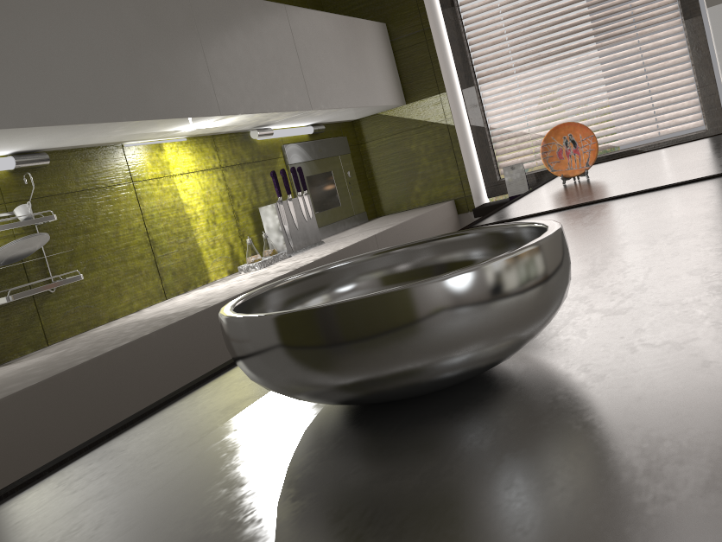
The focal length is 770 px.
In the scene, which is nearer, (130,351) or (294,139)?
(130,351)

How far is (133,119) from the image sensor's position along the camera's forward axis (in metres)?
2.13

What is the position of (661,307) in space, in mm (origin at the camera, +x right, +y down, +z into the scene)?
(277, 33, 710)

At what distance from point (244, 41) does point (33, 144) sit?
926 mm

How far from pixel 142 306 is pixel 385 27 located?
2173 millimetres

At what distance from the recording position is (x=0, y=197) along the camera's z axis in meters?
2.09

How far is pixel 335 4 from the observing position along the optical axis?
4067 millimetres

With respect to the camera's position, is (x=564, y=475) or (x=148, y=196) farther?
(x=148, y=196)

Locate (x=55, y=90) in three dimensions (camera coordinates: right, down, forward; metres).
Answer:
(-0.76, -0.45, 1.89)

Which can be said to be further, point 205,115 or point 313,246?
point 313,246

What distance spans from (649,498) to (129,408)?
1.55 meters

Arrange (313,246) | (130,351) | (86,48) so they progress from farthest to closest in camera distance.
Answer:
(313,246) → (86,48) → (130,351)

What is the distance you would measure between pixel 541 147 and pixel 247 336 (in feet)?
6.83

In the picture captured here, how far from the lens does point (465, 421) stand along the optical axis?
55 cm

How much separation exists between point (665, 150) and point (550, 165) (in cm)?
59

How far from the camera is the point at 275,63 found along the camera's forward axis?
2881 mm

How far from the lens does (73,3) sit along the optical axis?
200cm

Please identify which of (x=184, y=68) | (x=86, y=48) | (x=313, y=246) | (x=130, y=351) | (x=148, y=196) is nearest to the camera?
(x=130, y=351)

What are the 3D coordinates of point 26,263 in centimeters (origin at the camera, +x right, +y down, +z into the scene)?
(-93, -2, 213)

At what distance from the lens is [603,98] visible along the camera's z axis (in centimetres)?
380

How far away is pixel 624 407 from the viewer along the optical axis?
0.50m

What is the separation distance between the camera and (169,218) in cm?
270

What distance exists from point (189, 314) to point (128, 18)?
0.88m
